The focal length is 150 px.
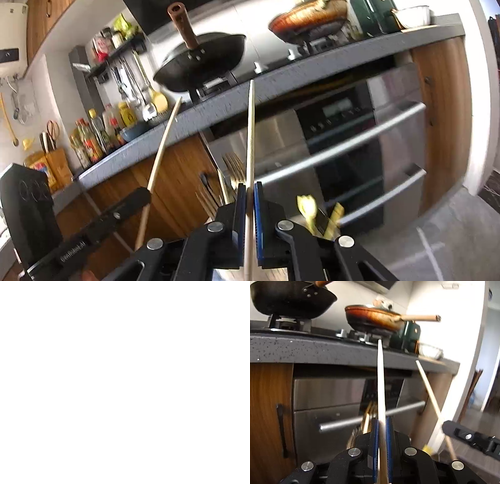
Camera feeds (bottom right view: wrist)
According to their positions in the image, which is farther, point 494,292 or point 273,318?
point 494,292

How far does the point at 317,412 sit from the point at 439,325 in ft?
3.56

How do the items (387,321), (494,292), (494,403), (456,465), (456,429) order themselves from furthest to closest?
(494,403)
(494,292)
(387,321)
(456,429)
(456,465)

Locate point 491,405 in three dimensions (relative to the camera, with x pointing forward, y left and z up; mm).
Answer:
(3527, -3472, -668)

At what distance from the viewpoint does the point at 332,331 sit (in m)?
0.87

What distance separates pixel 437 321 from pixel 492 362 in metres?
3.24

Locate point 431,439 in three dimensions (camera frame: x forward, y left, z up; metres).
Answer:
(1.126, -0.465, -0.467)

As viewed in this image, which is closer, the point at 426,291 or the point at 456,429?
the point at 456,429

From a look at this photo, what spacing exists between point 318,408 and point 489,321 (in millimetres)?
3896

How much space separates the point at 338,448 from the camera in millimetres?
443

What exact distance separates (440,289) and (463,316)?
1.050ft

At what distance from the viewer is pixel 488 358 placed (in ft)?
8.92

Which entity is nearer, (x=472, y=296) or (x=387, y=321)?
(x=387, y=321)

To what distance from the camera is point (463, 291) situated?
2.841 feet

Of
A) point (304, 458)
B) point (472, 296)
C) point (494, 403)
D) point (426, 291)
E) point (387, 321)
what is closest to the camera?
point (304, 458)

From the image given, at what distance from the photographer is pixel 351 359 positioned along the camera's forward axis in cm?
33.7

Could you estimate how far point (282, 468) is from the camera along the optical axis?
312mm

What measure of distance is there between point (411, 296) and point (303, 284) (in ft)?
3.80

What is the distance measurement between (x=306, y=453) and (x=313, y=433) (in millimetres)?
72

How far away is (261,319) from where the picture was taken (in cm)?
56.5

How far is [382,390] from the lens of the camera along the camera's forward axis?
149 millimetres

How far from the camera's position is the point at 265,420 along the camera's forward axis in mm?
257

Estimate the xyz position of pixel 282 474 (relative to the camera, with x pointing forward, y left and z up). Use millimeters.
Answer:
(315, 268, -257)
